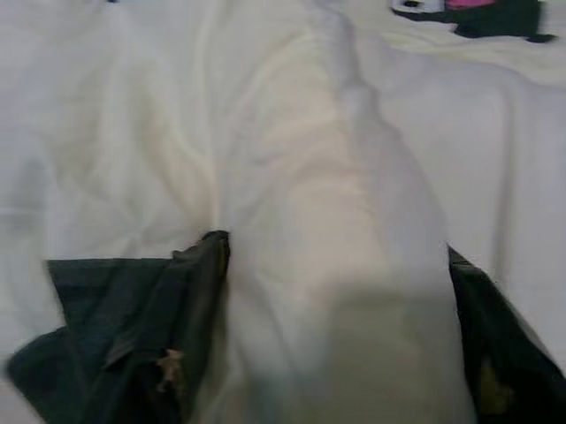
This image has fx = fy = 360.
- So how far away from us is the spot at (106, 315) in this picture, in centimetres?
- Around 8.8 cm
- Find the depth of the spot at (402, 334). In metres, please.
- Around 0.066 m
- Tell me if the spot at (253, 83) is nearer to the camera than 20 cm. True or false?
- True
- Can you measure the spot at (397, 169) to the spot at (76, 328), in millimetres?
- Around 87 mm
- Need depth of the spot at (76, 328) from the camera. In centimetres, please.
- Around 8.9 cm
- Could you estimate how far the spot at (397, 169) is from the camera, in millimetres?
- Around 81 mm
